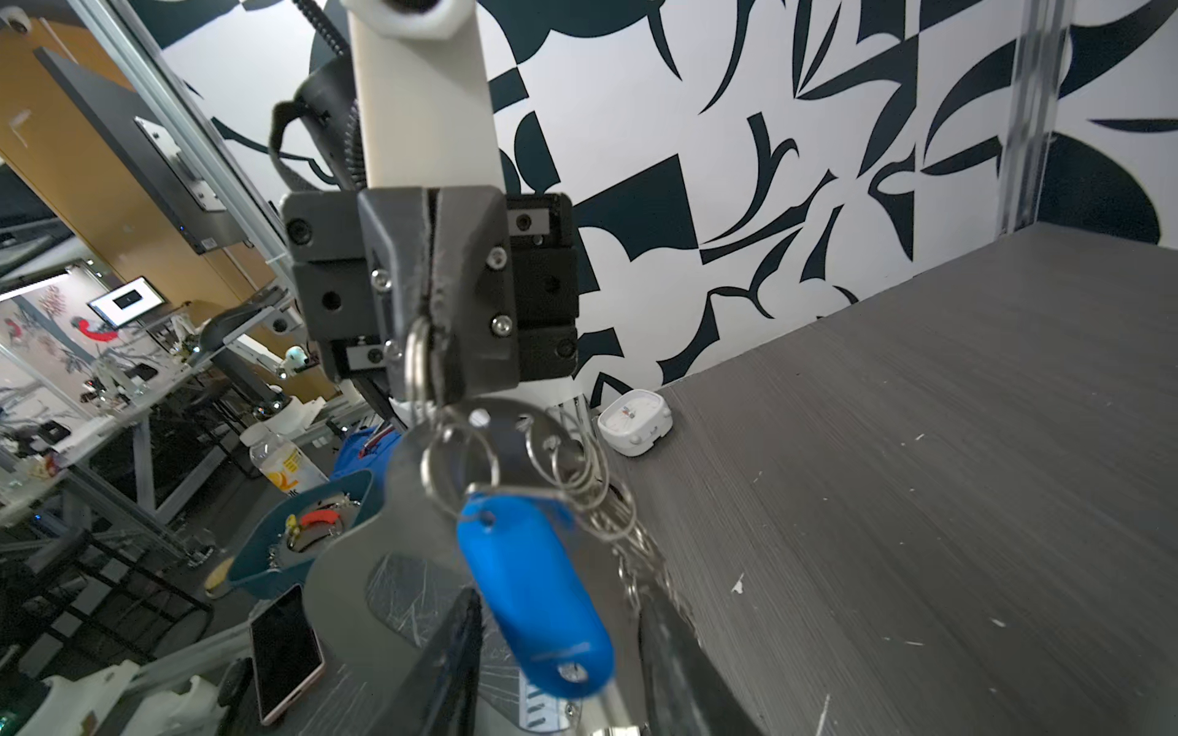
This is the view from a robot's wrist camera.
### In the picture, is moving to the dark blue bin seen at (251, 576) from the centre a move away from or towards the left edge?
towards

### To turn away from the dark blue bin seen at (251, 576), should the wrist camera pan left or right?
right

